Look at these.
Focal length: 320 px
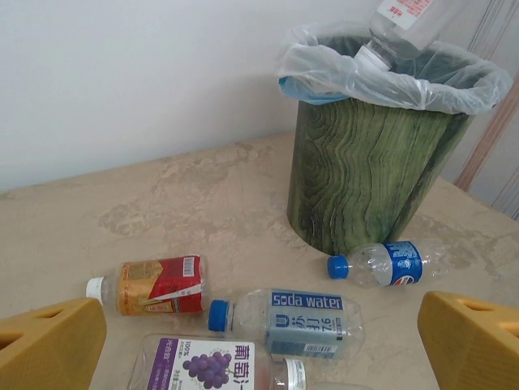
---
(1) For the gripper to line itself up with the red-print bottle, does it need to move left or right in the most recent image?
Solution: left
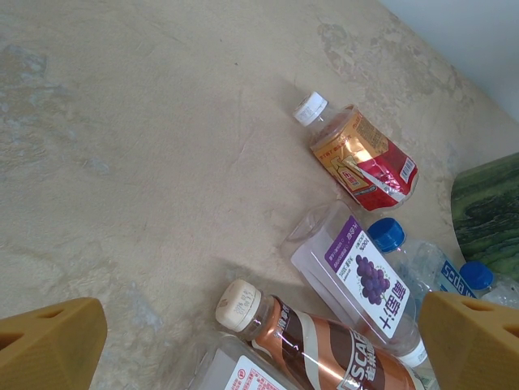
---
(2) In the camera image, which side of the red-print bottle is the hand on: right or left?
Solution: left
